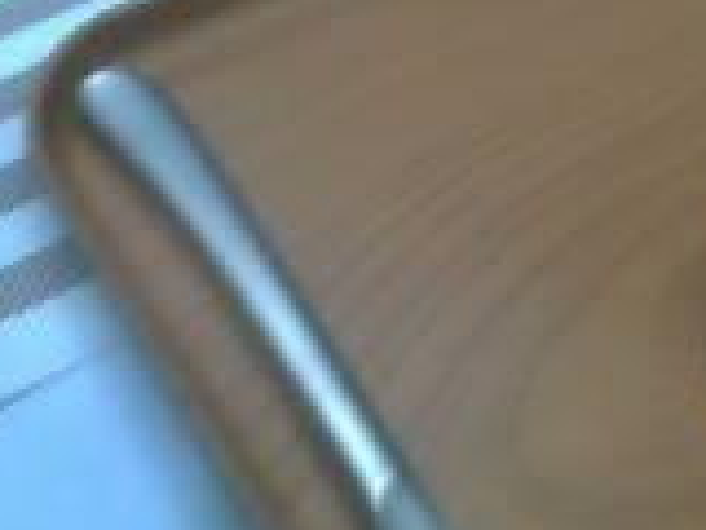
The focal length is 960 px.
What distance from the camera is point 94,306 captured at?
181mm

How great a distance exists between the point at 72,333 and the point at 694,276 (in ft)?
0.403

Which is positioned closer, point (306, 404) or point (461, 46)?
point (306, 404)

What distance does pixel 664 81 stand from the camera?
22.9cm

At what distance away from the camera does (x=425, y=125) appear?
21.1cm

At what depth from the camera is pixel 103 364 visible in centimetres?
17.5

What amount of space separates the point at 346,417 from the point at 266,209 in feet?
0.149

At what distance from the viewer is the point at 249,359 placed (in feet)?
0.583

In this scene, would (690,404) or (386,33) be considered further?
(386,33)

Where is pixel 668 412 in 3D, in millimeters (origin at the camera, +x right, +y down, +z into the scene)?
(56, 26, 187)

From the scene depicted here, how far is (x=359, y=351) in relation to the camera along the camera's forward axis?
183mm

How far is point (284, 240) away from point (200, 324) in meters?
0.025

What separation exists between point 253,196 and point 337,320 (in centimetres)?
3.1

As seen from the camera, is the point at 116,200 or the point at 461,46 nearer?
the point at 116,200

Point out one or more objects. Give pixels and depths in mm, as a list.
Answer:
- tray (637, 72): 229 mm
- knife (289, 333): 180 mm

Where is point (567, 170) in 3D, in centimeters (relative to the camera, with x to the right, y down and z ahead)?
(4.5, -2.1, 21.1)

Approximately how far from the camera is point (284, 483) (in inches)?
6.64

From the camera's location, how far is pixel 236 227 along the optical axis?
18.9cm
